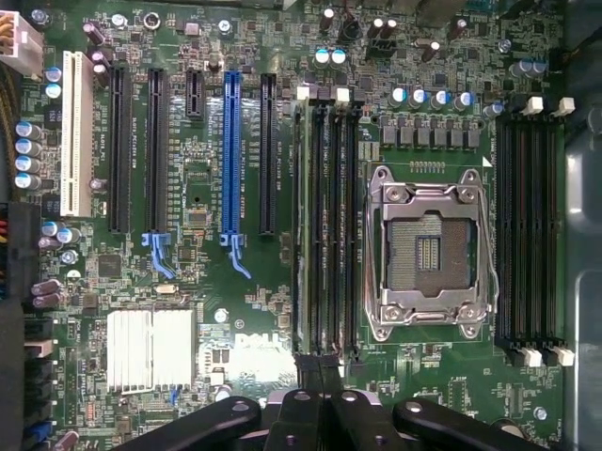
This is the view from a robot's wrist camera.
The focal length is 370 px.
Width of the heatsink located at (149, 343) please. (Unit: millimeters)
44
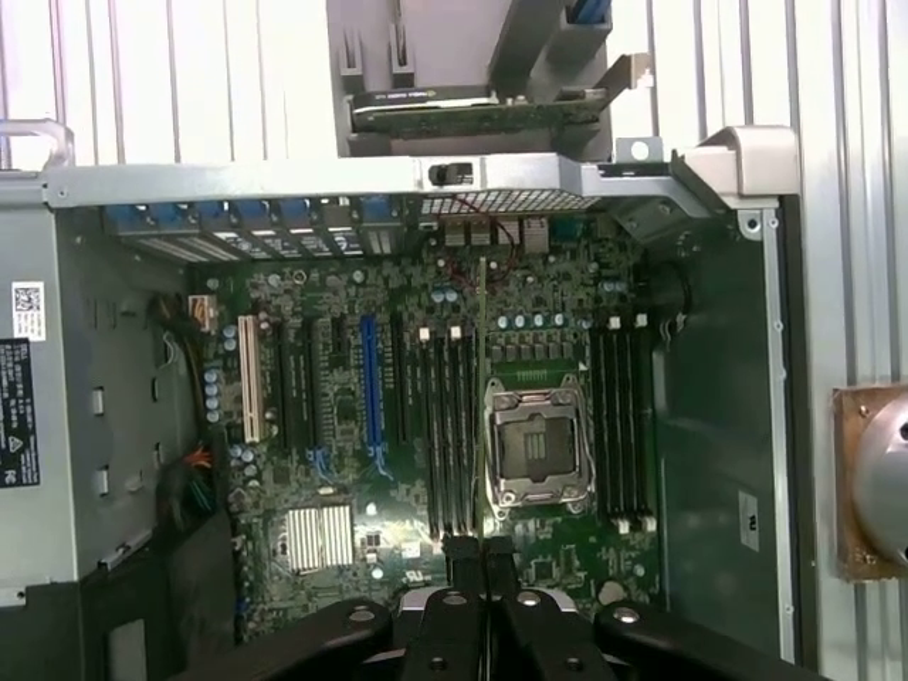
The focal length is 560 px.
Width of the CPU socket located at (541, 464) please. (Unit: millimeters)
72
